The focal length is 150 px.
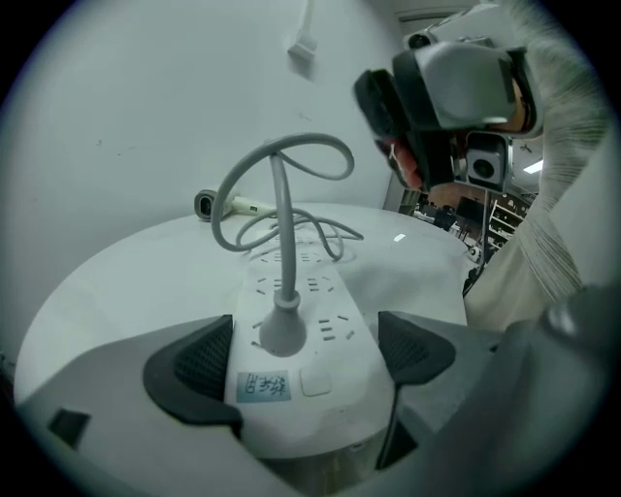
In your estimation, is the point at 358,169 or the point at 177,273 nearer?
the point at 177,273

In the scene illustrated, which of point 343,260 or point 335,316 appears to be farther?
point 343,260

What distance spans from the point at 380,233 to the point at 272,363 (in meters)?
0.381

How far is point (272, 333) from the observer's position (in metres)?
0.071

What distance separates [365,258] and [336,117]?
0.598 metres

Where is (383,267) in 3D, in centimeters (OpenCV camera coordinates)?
(11.7, 3.2, 21.7)

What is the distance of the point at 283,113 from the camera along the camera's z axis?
356mm

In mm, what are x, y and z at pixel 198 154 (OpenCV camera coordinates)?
(-276, -230, 274)

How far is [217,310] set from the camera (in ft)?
0.373

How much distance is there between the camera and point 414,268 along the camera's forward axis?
0.226 metres

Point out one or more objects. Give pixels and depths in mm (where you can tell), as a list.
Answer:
- small paper-like label (261, 385)
- power strip (313, 383): 57 mm

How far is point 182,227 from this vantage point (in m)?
0.244

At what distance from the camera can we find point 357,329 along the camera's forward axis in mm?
88

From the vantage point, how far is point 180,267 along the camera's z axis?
152mm

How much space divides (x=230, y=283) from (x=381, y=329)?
147 millimetres

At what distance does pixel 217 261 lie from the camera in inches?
6.85

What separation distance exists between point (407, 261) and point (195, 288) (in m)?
0.325

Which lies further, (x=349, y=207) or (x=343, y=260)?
(x=349, y=207)
